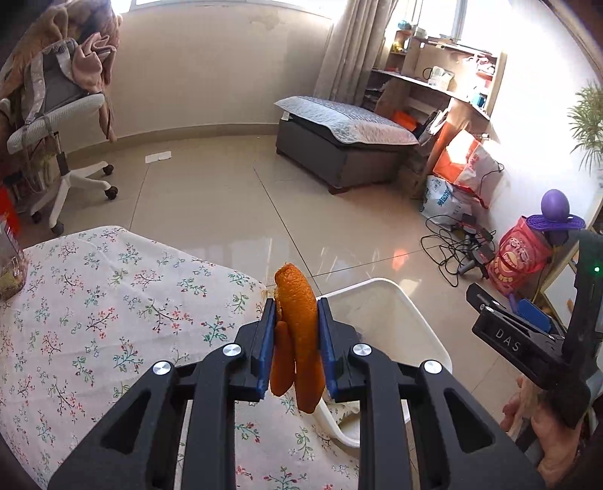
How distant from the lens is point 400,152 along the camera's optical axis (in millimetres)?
1145

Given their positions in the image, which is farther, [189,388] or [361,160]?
[361,160]

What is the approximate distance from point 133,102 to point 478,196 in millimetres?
2221

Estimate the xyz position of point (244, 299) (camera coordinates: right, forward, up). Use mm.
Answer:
(-74, 318, -70)

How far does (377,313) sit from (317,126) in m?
0.915

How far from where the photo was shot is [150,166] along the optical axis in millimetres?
1047

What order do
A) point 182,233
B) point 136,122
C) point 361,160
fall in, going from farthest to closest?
point 136,122 > point 361,160 > point 182,233

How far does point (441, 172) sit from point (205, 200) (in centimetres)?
121.5

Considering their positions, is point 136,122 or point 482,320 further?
point 136,122

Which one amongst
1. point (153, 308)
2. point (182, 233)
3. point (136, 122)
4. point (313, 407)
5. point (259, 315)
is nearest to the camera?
point (313, 407)

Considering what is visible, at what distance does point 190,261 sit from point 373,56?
1.765 m

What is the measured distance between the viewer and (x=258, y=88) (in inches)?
53.08

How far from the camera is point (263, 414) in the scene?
197mm

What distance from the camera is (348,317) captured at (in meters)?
0.433

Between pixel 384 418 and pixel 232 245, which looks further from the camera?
pixel 232 245

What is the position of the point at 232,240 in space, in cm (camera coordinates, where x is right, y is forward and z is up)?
(-21.9, 76.5, 3.2)

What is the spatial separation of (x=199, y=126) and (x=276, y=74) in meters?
0.664

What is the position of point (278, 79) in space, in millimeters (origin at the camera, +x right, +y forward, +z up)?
(-136, 1340, 1225)

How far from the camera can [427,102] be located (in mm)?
1216

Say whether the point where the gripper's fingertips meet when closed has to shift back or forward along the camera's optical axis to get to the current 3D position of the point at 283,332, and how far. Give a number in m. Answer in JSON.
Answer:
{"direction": "back", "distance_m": 0.027}

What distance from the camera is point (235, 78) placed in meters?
1.237

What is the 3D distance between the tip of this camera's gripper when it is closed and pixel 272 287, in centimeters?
54.0

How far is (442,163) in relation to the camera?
1.049 m

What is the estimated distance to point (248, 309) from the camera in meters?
0.307

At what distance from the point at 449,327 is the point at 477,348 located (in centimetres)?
15.7

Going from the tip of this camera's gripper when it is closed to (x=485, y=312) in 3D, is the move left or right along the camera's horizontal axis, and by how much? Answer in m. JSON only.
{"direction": "right", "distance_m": 0.123}

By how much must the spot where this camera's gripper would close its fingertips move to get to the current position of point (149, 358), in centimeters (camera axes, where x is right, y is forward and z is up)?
(-17.6, 8.3, -9.5)
